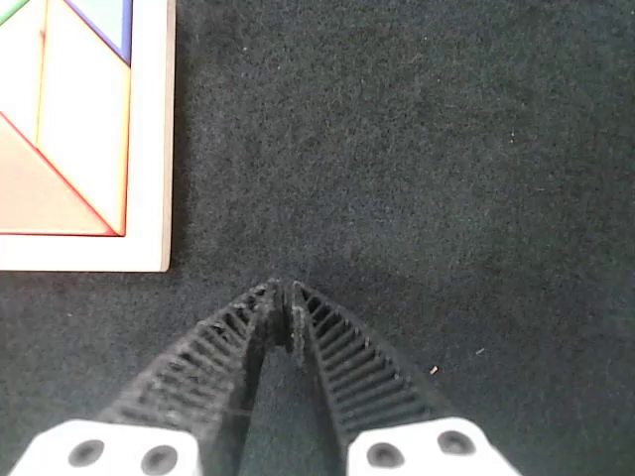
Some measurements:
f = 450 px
What is the distance between the camera and the spot at (486, 192)? Answer in a sentence. Judging by eye, the spot at (486, 192) is 5.3 in from the camera.
What depth does the camera see the spot at (85, 202) at? Answer in a sentence. The image puts the spot at (85, 202) at a depth of 5.0 in.
Roughly how far is the spot at (486, 192) from the spot at (85, 202) in the actual scene? Answer in a sentence. A straight line from the spot at (486, 192) to the spot at (85, 202) would be 4.6 in long.
How far does the spot at (477, 410) sit from the spot at (502, 383)? Answer in a sentence. distance from the spot at (502, 383) to the spot at (477, 410) is roughly 0.4 in
Measure the straight-line distance from the spot at (575, 19) to the spot at (620, 227). Answer in a sentence. The distance of the spot at (575, 19) from the spot at (620, 227) is about 2.6 in.
how far away is the spot at (502, 383) from the camera in this shot
Answer in a sentence. The spot at (502, 383) appears at a camera distance of 5.2 in.
